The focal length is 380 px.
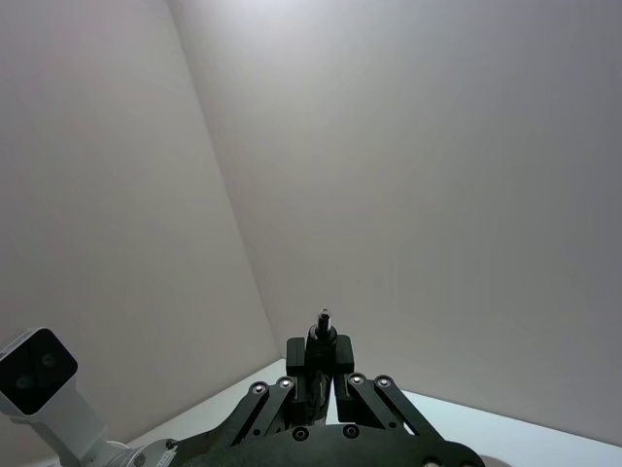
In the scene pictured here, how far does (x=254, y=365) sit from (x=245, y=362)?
0.087ft

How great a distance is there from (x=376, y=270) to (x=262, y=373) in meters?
0.441

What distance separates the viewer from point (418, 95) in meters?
0.506

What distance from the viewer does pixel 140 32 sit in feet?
2.605

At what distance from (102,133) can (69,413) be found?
61.6 centimetres

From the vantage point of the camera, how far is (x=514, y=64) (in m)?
0.408

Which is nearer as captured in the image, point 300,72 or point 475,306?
point 475,306

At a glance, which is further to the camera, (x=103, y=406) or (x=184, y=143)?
(x=184, y=143)

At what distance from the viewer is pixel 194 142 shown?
862 millimetres

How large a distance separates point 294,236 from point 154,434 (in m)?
0.513

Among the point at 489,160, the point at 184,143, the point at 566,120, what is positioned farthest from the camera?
the point at 184,143

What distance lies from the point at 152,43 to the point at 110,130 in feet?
0.711

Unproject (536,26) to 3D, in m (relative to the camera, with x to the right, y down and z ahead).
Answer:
(0.230, -0.209, 0.382)

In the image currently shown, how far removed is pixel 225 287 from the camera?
895mm

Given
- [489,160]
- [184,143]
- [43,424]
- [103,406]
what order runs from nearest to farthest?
[43,424]
[489,160]
[103,406]
[184,143]

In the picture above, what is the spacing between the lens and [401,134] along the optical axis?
0.547m

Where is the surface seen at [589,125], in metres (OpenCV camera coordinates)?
(0.278, -0.108, 0.375)

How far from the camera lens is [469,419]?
57.2 centimetres

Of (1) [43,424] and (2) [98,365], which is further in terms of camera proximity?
(2) [98,365]

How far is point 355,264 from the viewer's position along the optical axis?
706 millimetres

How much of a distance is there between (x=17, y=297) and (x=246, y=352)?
1.560 ft

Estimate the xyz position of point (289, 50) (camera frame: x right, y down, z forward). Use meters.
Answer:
(-0.034, -0.313, 0.650)

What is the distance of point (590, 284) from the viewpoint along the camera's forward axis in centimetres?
41.9
